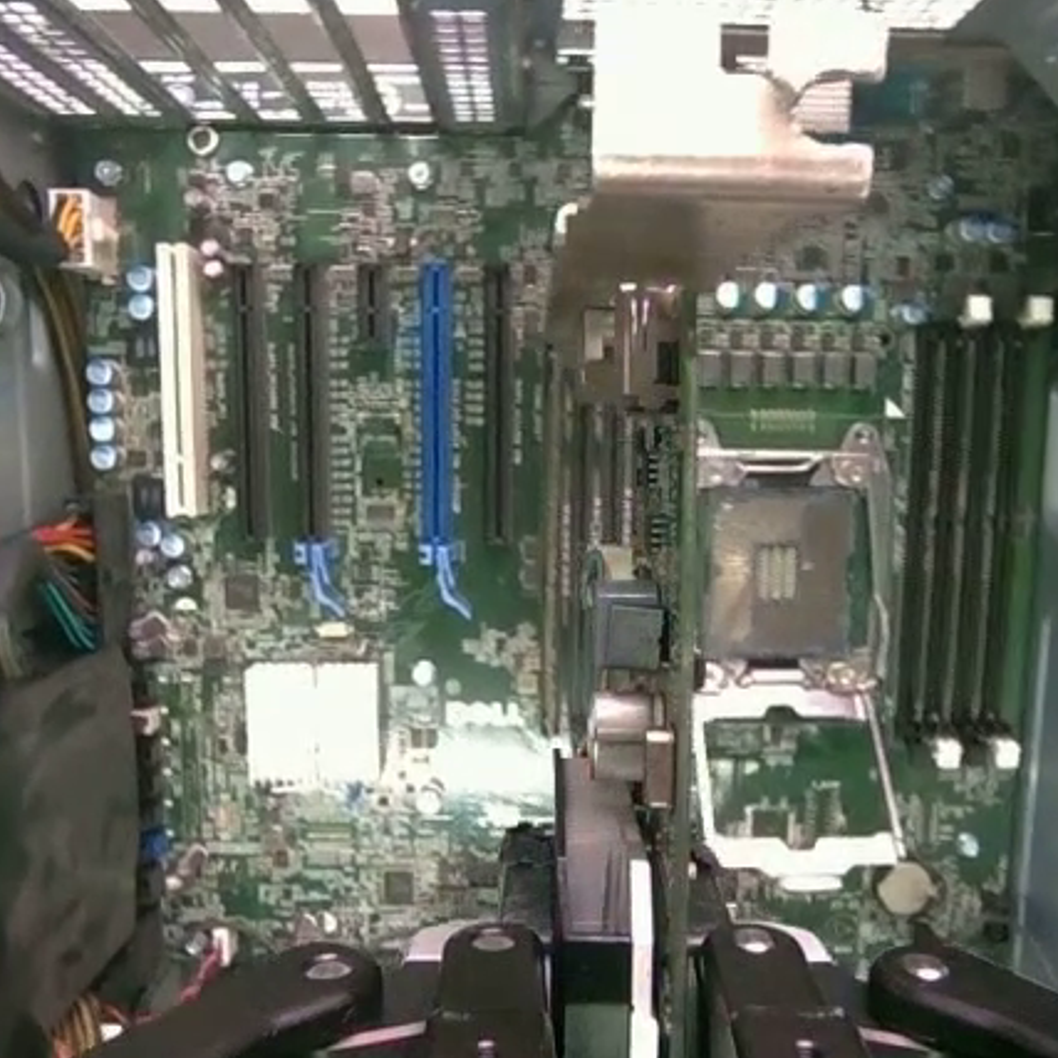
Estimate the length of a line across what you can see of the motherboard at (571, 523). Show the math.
Physical span ≈ 30.3 cm
Opposite edges: (137, 540), (1033, 506)
Apparent span = √((1033 - 137)² + (540 - 506)²) = 897 px
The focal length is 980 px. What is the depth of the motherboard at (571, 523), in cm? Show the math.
Distance from the camera = focal length · physical span / apparent span = 980 · 30.3 / 897 = 33.1 cm
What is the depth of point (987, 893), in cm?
35.3
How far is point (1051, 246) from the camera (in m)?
0.323
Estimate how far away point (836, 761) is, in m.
0.344
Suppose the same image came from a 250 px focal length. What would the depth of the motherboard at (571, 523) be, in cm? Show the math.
Distance from the camera = focal length · physical span / apparent span = 250 · 30.3 / 897 = 8.4 cm
